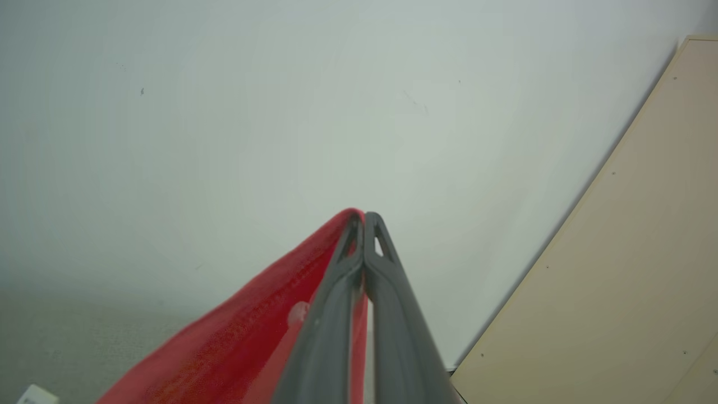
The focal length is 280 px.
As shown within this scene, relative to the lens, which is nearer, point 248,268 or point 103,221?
point 103,221

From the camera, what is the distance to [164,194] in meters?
0.433

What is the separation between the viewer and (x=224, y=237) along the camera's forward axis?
50.9cm

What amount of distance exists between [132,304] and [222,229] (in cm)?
20.4

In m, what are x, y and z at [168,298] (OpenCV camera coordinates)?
(-0.360, 0.162, 0.494)

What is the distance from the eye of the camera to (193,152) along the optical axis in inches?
17.10

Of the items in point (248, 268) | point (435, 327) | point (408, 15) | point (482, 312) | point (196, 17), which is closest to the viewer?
point (196, 17)

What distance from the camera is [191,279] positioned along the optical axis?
50.4 cm

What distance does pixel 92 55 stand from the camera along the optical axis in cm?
33.1

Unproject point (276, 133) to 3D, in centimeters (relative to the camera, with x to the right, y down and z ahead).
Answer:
(-15.2, -14.4, 49.0)

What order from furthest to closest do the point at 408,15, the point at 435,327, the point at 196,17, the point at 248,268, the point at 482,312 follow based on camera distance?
the point at 482,312 > the point at 435,327 > the point at 248,268 > the point at 408,15 > the point at 196,17

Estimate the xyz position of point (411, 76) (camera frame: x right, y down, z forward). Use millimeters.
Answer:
(95, -251, 493)

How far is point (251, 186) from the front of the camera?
0.501 meters

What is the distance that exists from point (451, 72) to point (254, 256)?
1.760ft

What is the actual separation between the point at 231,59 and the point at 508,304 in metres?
1.276

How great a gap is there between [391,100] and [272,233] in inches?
13.89

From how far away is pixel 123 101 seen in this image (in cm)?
36.5

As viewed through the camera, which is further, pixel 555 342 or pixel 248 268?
pixel 555 342

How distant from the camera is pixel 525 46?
0.528m

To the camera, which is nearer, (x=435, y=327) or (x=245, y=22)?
(x=245, y=22)

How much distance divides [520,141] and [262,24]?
1.947ft

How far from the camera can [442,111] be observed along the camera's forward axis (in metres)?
0.545

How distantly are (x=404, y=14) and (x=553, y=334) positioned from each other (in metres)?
1.181
